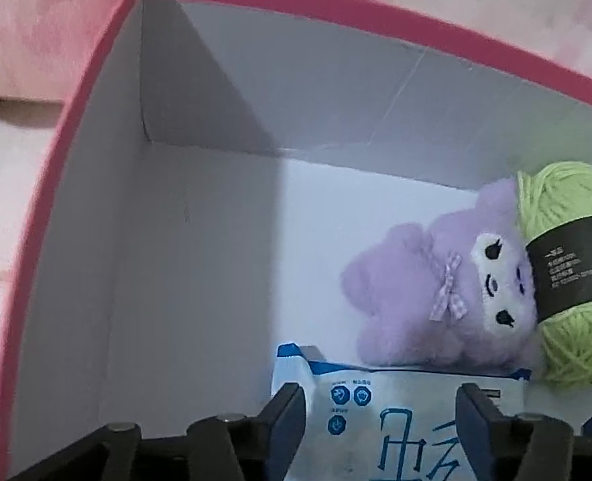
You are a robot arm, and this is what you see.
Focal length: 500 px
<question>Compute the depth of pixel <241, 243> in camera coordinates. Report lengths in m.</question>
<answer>0.239 m</answer>
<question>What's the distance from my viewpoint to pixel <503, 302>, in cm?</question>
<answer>21.4 cm</answer>
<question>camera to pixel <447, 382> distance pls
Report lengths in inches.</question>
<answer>8.0 in</answer>
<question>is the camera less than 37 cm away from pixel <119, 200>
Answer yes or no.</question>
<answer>yes</answer>
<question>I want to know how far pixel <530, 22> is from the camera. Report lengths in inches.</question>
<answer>8.3 in</answer>
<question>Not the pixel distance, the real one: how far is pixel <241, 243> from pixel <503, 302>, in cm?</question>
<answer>12.6 cm</answer>
